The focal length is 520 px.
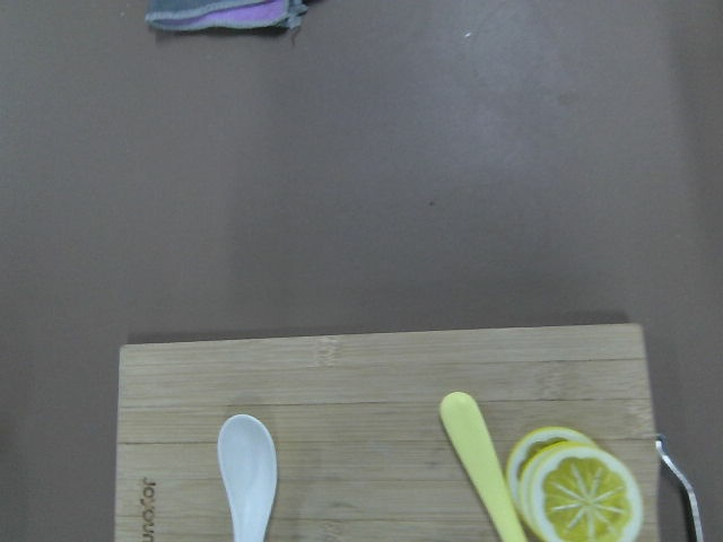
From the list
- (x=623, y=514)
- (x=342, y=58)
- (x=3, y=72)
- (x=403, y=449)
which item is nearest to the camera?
(x=623, y=514)

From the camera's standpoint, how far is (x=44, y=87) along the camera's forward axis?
412mm

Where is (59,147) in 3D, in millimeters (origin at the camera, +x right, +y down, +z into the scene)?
(-234, -94, 401)

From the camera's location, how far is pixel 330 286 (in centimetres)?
35.0

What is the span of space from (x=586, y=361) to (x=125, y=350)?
29.6cm

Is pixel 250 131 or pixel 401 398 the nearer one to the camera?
pixel 401 398

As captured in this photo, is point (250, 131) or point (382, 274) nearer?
point (382, 274)

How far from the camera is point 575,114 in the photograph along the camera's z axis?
33.8 centimetres

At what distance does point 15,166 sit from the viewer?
15.95 inches

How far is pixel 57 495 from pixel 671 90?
1.603 feet

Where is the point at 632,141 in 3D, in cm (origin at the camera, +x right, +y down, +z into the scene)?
(17.0, -8.1, 32.9)

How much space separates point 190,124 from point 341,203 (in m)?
0.132

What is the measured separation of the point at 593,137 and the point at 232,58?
261mm

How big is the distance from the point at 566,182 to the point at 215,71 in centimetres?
26.2

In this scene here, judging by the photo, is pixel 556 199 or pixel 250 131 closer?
pixel 556 199

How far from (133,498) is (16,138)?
11.39 inches

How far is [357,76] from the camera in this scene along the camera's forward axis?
369 mm

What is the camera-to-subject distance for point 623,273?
0.318m

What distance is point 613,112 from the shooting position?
334mm

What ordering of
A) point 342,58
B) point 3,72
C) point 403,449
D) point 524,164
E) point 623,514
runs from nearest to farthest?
1. point 623,514
2. point 403,449
3. point 524,164
4. point 342,58
5. point 3,72

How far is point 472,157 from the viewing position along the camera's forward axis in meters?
0.345

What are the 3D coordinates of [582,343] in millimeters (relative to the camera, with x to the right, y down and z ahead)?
(126, 43, 301)

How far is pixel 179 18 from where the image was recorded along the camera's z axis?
1.269 feet
